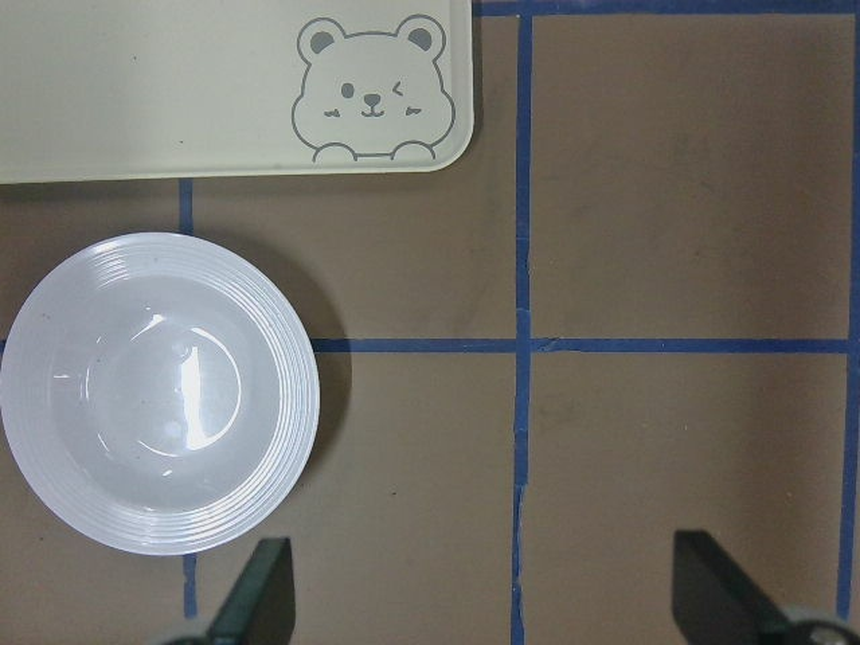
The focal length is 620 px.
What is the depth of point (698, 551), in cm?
13.4
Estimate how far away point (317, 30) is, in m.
0.436
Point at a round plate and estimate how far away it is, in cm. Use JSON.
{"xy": [159, 389], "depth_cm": 44.8}
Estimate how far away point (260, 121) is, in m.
0.440
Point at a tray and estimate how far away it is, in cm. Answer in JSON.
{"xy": [163, 120], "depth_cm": 44.2}
